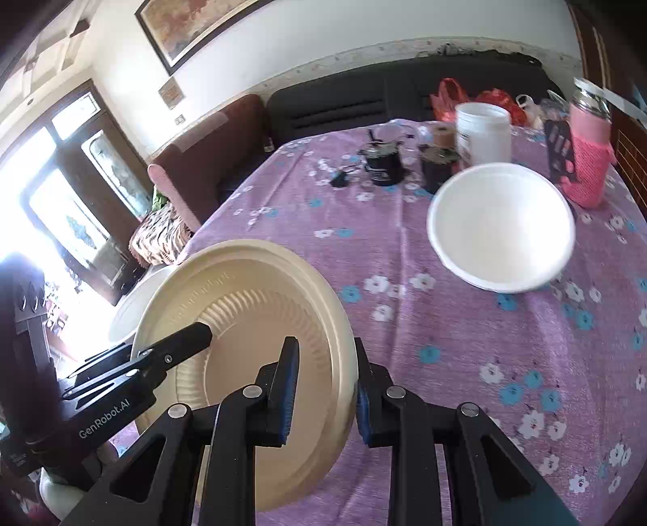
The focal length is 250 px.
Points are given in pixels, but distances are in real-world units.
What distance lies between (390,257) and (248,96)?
1.88 metres

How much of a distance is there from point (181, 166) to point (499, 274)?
144.6 cm

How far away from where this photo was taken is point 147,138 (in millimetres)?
2159

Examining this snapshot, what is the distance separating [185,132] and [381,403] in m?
1.61

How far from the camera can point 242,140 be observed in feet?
4.67

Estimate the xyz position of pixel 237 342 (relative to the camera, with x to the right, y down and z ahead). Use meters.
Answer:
(-0.055, 0.042, 0.157)

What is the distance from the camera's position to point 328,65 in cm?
116.3

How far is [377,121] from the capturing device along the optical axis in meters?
1.13

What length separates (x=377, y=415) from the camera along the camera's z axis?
2.73 inches

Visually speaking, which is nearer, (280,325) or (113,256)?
(280,325)

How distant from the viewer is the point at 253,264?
0.15 m

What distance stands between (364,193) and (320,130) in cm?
120.3

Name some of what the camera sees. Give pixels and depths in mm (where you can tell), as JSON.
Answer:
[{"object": "pink-sleeved bottle", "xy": [590, 153]}, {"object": "white tub", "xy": [483, 129], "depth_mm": 226}]

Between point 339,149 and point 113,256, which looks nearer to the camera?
point 339,149

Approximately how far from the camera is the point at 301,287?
0.416 feet

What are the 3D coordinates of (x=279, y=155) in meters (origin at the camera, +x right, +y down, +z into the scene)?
(-0.108, -0.331, 0.604)

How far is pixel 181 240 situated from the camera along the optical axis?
1.54m

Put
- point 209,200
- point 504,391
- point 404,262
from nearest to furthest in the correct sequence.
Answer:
point 504,391 → point 404,262 → point 209,200
